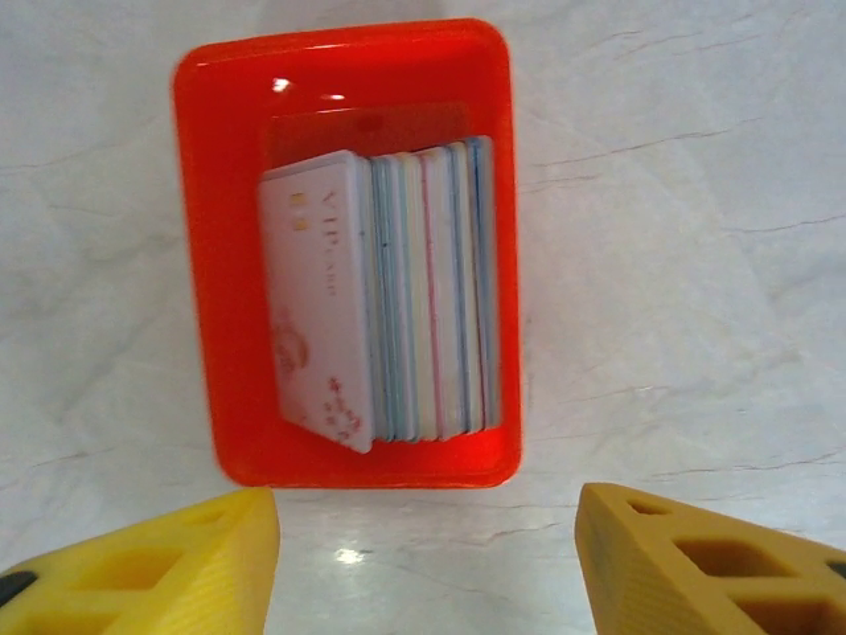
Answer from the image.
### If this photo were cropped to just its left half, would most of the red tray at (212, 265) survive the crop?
yes

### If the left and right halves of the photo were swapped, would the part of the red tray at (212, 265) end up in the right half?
yes

